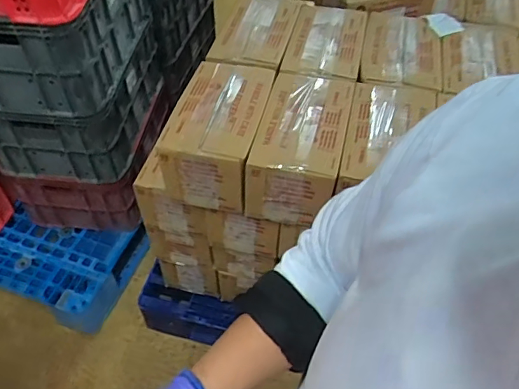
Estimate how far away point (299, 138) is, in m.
0.95
